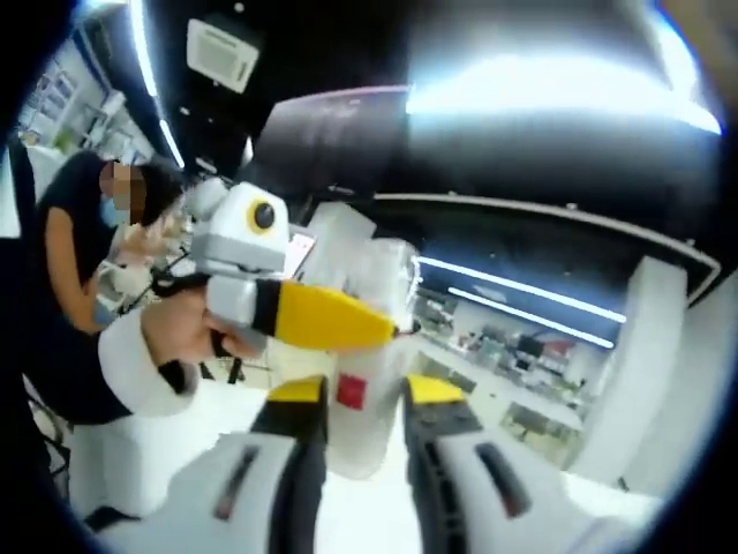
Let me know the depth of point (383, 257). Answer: ~0.3 feet
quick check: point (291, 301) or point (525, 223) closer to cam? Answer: point (291, 301)
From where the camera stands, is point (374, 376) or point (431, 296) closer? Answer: point (374, 376)
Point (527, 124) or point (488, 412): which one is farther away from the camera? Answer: point (488, 412)
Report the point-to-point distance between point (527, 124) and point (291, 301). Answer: ~7.1 feet
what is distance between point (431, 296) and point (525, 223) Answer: ~10.7 feet
